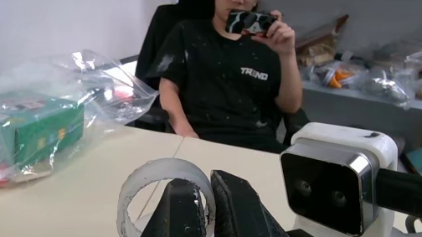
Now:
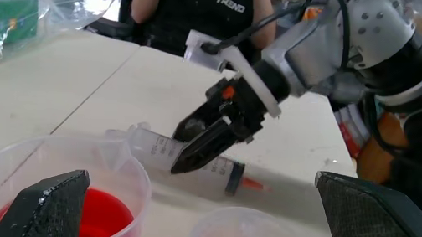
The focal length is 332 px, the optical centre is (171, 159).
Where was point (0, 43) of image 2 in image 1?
[51, 156]
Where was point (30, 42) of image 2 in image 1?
[78, 149]
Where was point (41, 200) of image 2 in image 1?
on the gripper
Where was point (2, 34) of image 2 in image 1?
[52, 147]
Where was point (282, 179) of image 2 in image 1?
out of view
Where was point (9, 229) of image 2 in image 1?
on the gripper
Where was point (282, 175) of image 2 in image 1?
out of view
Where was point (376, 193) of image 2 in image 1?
on the gripper
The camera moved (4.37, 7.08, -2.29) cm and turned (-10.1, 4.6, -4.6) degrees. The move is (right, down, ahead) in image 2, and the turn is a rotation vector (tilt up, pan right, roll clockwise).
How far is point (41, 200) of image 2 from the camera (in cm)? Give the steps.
Match in image 1: it moves with the camera, so can't triangulate
Estimated depth ≈ 7.3 cm
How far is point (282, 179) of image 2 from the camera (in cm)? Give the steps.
Match in image 1: out of view, so can't triangulate
Estimated depth ≈ 40.3 cm
